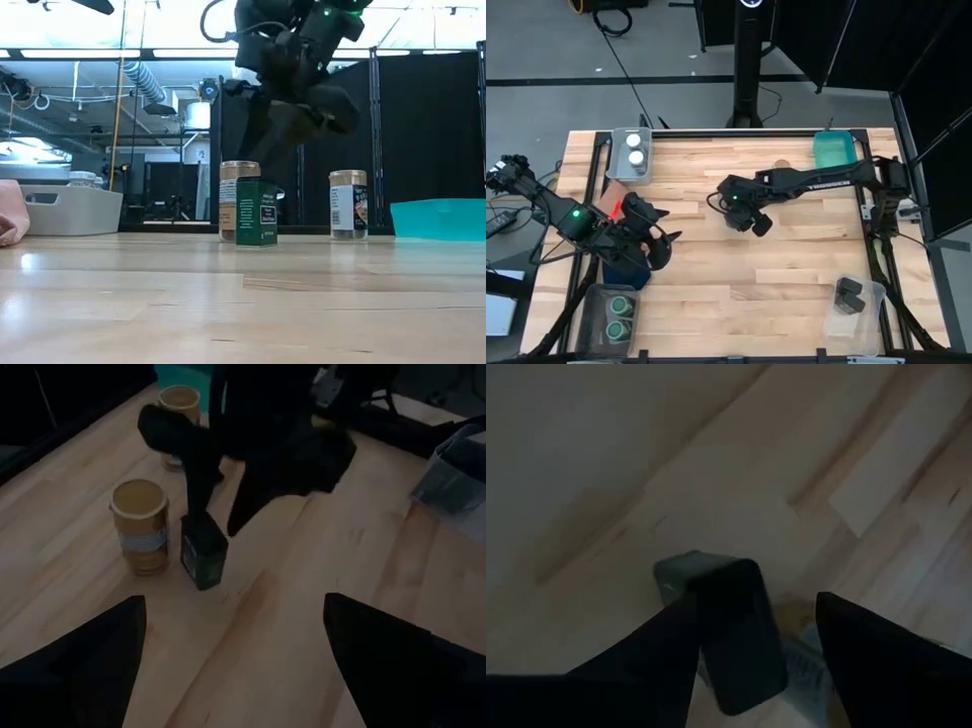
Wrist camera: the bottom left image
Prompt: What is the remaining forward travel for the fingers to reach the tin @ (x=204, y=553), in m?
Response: 0.229 m.

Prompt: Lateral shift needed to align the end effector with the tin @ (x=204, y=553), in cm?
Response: 1.3 cm to the left.

